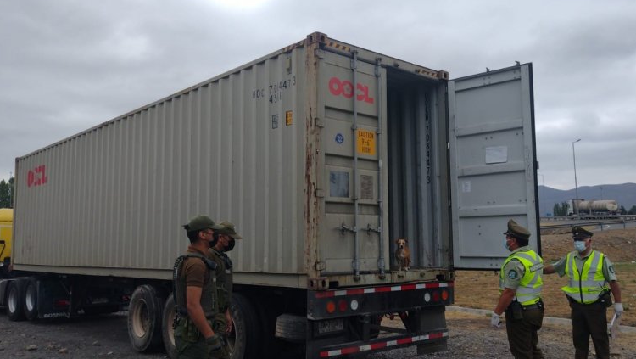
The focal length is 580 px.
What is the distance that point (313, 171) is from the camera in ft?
19.1

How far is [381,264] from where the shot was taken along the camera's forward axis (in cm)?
635

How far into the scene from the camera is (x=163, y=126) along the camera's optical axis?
8612 mm

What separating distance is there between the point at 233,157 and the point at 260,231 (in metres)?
1.08

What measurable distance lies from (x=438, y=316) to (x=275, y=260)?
209cm

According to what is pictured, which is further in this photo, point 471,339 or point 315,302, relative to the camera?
point 471,339

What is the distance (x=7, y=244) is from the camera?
47.8 feet

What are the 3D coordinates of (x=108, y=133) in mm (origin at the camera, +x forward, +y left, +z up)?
(10041, 3544, 779)

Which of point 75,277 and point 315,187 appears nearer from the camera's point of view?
point 315,187

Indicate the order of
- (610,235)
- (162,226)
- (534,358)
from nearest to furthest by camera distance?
(534,358)
(162,226)
(610,235)

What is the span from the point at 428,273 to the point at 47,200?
8.67 m

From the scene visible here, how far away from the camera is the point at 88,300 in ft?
39.0

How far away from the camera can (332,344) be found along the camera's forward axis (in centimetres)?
585

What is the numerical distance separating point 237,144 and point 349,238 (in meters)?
1.91

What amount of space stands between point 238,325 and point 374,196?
6.79 feet

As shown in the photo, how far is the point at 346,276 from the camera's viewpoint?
5.91 metres

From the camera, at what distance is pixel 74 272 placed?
1079 cm

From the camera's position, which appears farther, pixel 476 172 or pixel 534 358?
pixel 476 172

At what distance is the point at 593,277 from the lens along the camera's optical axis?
616cm

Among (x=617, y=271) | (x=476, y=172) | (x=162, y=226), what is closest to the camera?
(x=476, y=172)

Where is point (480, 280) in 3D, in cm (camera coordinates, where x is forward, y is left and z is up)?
(1852, -522, -324)

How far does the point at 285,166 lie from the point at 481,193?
247 cm

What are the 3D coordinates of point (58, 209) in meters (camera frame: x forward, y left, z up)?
(11.60, 5.07, -0.58)
